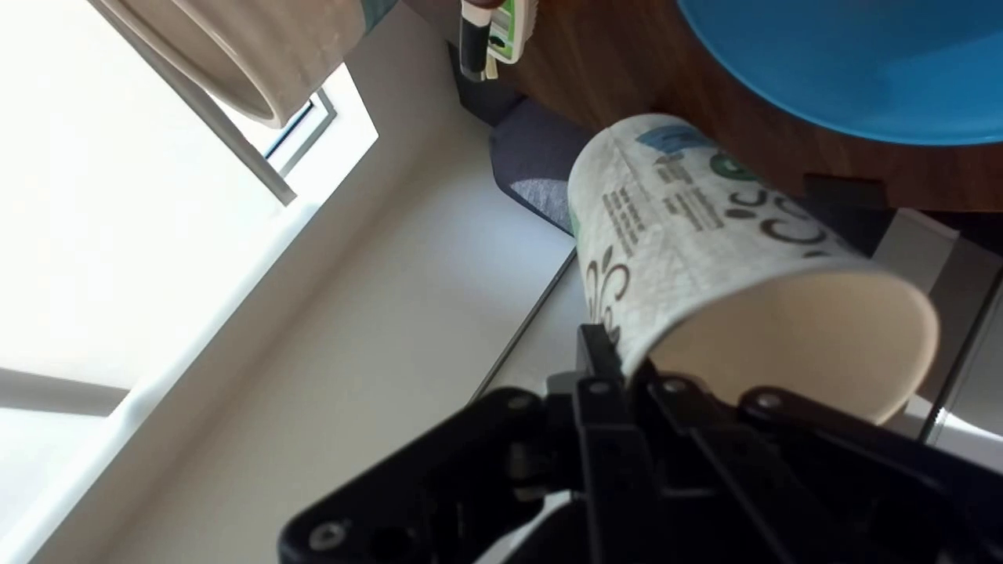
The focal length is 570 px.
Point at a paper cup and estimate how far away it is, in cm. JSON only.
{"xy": [680, 296], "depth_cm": 13.1}
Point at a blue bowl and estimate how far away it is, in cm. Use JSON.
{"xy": [882, 67], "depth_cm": 24.7}
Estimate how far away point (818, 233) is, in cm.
13.9
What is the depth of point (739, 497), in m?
0.087
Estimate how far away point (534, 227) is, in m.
1.585
